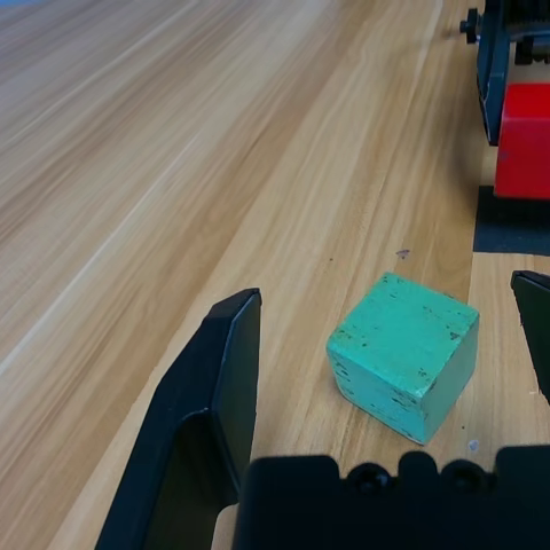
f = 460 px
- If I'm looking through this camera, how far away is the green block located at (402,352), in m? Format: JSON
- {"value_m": 0.160}
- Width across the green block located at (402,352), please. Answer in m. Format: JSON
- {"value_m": 0.054}
